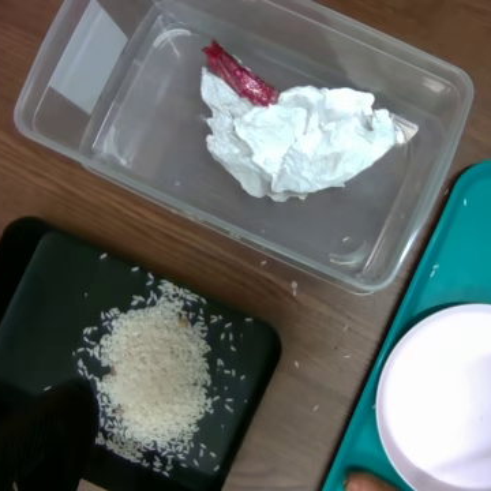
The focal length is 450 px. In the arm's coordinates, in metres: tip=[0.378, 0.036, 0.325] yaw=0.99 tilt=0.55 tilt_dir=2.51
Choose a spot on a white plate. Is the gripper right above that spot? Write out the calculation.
White plate: pixel (479, 352)
Spot straight below the gripper: (298, 312)
Offset right in the picture ≈ 0.170 m
Offset up in the picture ≈ -0.037 m
Picture right, in the arm's axes = (cos(yaw), sin(yaw)) = (cos(0.99), sin(0.99)) = (0.549, 0.836)
Picture up, in the arm's axes = (-sin(yaw), cos(yaw)) = (-0.836, 0.549)
Move = offset right × picture right + offset up × picture up = 0.170 × (0.549, 0.836) + (-0.037) × (-0.836, 0.549) = (0.124, 0.122) m
Goal = tip + move = (0.378, 0.036) + (0.124, 0.122) = (0.502, 0.158) m
Distance to move = √(0.124² + 0.122²) = 0.174 m
Lined up (within 0.02 m)? 0.174 ≥ 0.02, so no
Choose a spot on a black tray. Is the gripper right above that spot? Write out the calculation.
Black tray: pixel (52, 280)
Spot straight below the gripper: (298, 312)
Offset right in the picture ≈ -0.237 m
Offset up in the picture ≈ 0.029 m
Picture right, in the arm's axes = (cos(yaw), sin(yaw)) = (cos(0.99), sin(0.99)) = (0.549, 0.836)
Picture up, in the arm's axes = (-sin(yaw), cos(yaw)) = (-0.836, 0.549)
Move = offset right × picture right + offset up × picture up = -0.237 × (0.549, 0.836) + 0.029 × (-0.836, 0.549) = (-0.154, -0.182) m
Goal = tip + move = (0.378, 0.036) + (-0.154, -0.182) = (0.224, -0.146) m
Distance to move = √((-0.154)² + (-0.182)²) = 0.238 m
Lined up (within 0.02 m)? 0.238 ≥ 0.02, so no
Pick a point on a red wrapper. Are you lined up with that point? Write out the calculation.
Red wrapper: pixel (248, 86)
Spot straight below the gripper: (298, 312)
Offset right in the picture ≈ -0.046 m
Offset up in the picture ≈ 0.201 m
Picture right, in the arm's axes = (cos(yaw), sin(yaw)) = (cos(0.99), sin(0.99)) = (0.549, 0.836)
Picture up, in the arm's axes = (-sin(yaw), cos(yaw)) = (-0.836, 0.549)
Move = offset right × picture right + offset up × picture up = -0.046 × (0.549, 0.836) + 0.201 × (-0.836, 0.549) = (-0.193, 0.072) m
Goal = tip + move = (0.378, 0.036) + (-0.193, 0.072) = (0.185, 0.108) m
Distance to move = √((-0.193)² + 0.072²) = 0.206 m
Lined up (within 0.02 m)? 0.206 ≥ 0.02, so no
